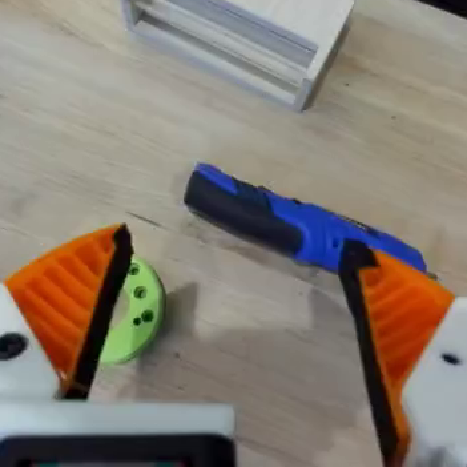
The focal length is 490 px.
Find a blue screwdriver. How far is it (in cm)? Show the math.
Position in the image: (294, 228)
Edges: (294, 260), (315, 205)
Size in the image = √((315 − 294)² + (260 − 205)²) = 59 px
Physical size ≈ 4.6 cm
Distance from the camera = focal length × physical size / size in the image = 490 × 4.6 / 59 = 38.2 cm
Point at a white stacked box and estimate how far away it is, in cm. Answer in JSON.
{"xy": [234, 27], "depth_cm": 43.2}
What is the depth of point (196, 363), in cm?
38.3
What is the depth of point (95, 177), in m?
0.418
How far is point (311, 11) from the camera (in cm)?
41.6
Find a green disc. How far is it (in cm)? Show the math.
Position in the image: (133, 308)
Edges: (124, 362), (154, 270)
Size in the image = √((154 − 124)² + (362 − 270)²) = 97 px
Physical size ≈ 7.2 cm
Distance from the camera = focal length × physical size / size in the image = 490 × 7.2 / 97 = 36.4 cm
